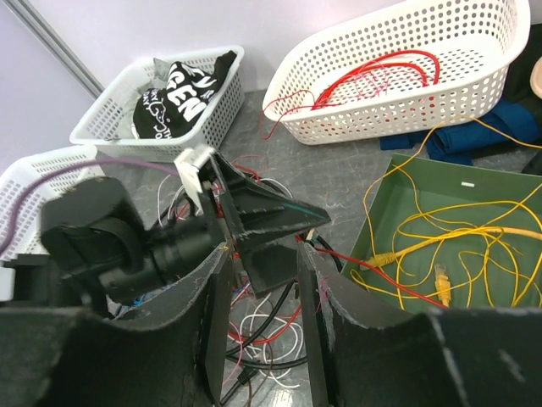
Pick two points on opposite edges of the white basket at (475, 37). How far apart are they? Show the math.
Real span: about 35.0 cm
Edge pixels: (268, 88), (522, 48)
Span in pixels = sqrt((522 - 268)^2 + (88 - 48)^2) = 257 px
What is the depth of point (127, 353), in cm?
4.6
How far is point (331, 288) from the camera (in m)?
0.09
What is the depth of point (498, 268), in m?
0.36
